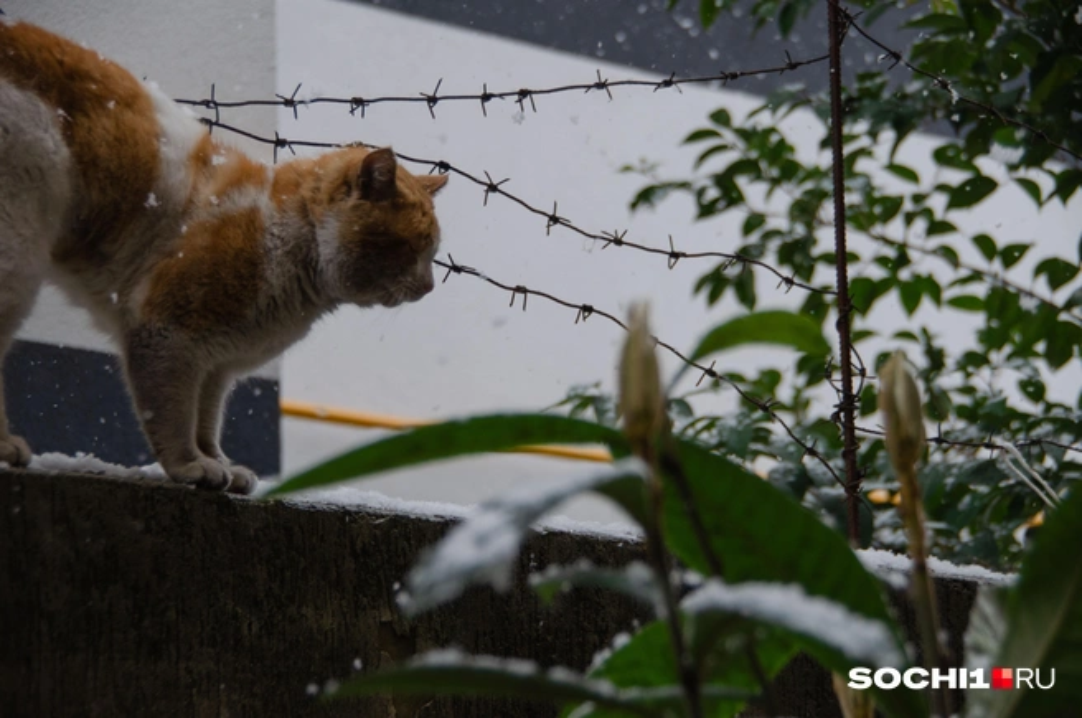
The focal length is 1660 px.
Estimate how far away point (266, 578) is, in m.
1.203
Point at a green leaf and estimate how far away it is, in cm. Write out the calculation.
Position in the image: (449, 444)
Edge pixels: (268, 494), (617, 431)
Size in the image = sqrt((617 - 268)^2 + (494 - 431)^2) = 355 px
True size: about 18.0 cm
Distance = focal length * true size / size in the image = 1660 * 18.0 / 355 = 84.2 cm
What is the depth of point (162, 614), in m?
1.150
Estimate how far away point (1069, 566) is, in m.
0.820
